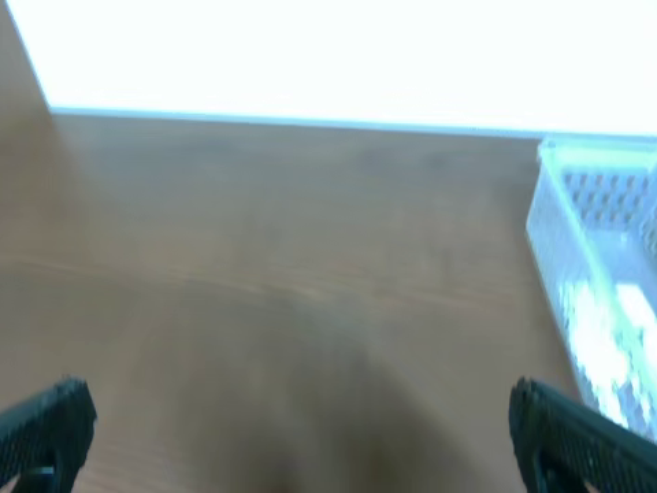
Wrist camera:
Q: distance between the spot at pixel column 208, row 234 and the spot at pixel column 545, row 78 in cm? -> 46.0
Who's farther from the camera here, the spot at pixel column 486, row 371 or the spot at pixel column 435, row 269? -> spot at pixel column 435, row 269
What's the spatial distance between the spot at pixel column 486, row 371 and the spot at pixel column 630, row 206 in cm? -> 23.9
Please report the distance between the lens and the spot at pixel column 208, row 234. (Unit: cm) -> 45.2
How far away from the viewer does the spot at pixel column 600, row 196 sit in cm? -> 44.0
